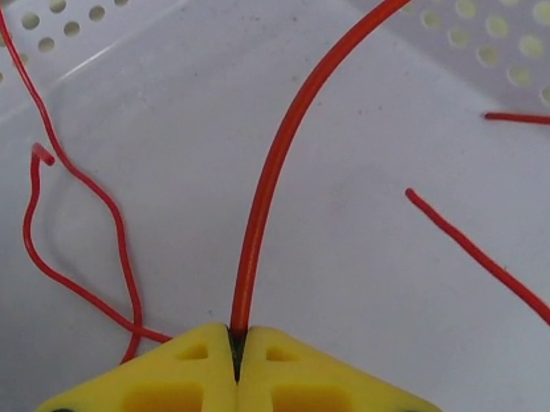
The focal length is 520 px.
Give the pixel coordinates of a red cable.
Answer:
(282,155)

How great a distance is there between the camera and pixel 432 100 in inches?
8.88

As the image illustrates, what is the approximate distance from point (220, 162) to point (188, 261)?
4.6 cm

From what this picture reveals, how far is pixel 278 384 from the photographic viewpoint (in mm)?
74

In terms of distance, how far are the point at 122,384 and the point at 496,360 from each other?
5.58 inches

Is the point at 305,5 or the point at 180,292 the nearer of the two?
the point at 180,292

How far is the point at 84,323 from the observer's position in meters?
0.196

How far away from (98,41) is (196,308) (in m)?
0.149

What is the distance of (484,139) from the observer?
21.4cm

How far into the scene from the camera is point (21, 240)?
0.706 ft

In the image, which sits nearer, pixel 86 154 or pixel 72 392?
pixel 72 392

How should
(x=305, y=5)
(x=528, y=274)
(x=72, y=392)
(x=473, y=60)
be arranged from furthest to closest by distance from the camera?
(x=305, y=5), (x=473, y=60), (x=528, y=274), (x=72, y=392)

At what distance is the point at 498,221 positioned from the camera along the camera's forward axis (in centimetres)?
19.8

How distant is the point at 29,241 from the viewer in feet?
0.700

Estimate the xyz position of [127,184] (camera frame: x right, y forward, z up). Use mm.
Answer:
(-64, 222, 9)

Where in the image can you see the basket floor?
(216, 84)

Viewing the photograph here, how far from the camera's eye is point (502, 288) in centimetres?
18.7

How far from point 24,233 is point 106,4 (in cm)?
11.9

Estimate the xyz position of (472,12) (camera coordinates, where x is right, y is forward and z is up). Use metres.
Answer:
(0.076, 0.201, 0.074)
